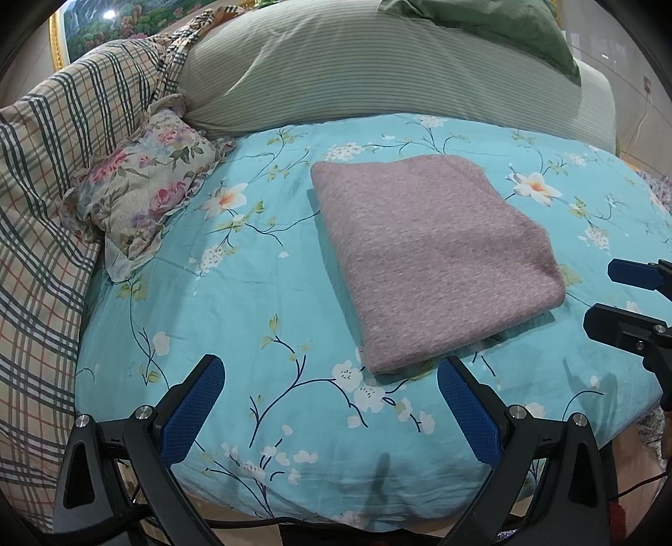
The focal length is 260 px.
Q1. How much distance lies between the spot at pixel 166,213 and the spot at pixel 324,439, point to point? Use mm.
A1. approx. 460 mm

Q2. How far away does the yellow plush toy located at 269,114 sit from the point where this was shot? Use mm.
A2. no yellow plush toy in view

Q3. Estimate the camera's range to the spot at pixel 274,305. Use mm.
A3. approx. 262 mm

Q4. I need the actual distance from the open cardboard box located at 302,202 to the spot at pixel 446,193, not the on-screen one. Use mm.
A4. not in view

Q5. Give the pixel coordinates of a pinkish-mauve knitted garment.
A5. 432,248

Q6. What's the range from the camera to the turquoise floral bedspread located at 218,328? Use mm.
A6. approx. 251 mm

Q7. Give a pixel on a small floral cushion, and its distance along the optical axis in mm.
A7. 143,188, 364 mm

